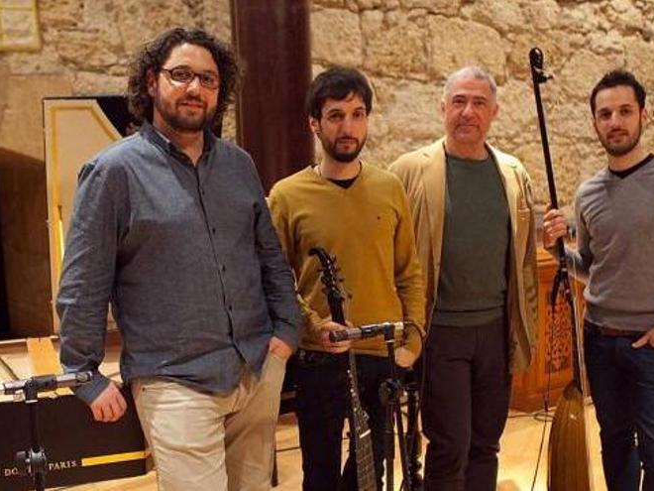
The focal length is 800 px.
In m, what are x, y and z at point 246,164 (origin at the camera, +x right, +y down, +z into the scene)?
(-0.20, -0.20, 1.94)

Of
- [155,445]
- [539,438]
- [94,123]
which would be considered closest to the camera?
[155,445]

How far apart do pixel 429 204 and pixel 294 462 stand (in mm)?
1521

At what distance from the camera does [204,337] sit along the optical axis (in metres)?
1.77

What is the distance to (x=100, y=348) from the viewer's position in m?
1.73

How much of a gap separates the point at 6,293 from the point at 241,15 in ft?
5.77

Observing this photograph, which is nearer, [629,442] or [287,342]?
[287,342]

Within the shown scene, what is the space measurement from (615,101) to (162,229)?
1431 mm

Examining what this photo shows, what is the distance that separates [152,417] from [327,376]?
0.57 metres

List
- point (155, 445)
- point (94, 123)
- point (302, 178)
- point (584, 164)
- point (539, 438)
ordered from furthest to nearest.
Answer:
1. point (584, 164)
2. point (539, 438)
3. point (94, 123)
4. point (302, 178)
5. point (155, 445)

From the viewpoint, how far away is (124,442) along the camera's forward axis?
7.37 feet

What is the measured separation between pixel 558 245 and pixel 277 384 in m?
1.07

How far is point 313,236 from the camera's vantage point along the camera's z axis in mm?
2148

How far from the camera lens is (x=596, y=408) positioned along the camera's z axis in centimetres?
252

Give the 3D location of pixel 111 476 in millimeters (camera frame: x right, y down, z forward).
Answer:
(-607, 650, 2251)

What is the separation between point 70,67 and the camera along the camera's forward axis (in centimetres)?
339

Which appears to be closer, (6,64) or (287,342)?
(287,342)

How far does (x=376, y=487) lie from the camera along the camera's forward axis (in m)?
2.03

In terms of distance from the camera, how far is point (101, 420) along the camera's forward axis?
1.73 metres

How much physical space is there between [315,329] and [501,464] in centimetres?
162

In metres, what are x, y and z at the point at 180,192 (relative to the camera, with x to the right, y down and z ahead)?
(-0.32, -0.12, 1.77)

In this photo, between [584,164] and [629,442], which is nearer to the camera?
[629,442]

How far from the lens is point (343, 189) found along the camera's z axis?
219 centimetres
